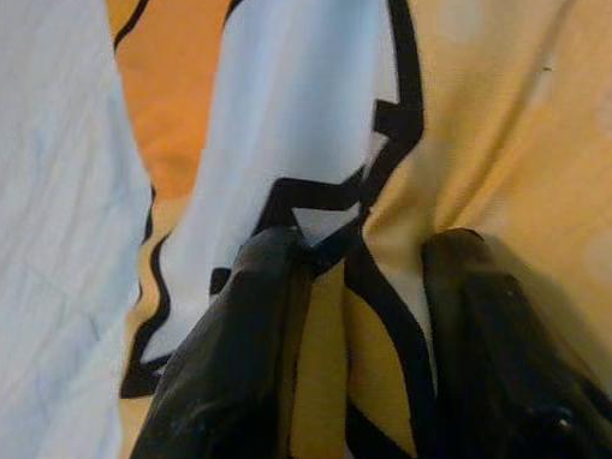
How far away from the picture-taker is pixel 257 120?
0.117 m

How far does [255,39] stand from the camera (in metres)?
0.121

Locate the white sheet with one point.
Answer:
[33,219]

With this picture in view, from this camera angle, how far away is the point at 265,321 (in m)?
0.069

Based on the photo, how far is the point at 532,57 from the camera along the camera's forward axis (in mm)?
93

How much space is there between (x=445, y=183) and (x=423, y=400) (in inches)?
1.66

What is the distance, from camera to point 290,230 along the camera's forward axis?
0.103 m

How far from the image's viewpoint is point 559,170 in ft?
0.292

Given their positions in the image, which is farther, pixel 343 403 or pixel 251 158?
pixel 251 158

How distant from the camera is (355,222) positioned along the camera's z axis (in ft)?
0.330

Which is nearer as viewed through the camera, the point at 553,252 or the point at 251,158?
the point at 553,252

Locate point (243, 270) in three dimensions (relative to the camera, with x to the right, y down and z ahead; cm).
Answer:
(-1.1, 0.7, 8.5)

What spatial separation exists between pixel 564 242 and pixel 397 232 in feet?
0.100

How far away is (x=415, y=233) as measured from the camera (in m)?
0.098

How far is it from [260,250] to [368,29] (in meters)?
0.054

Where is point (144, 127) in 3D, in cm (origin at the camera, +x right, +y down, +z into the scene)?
(-5.4, -3.4, 16.3)

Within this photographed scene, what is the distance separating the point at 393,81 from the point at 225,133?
4.6 centimetres
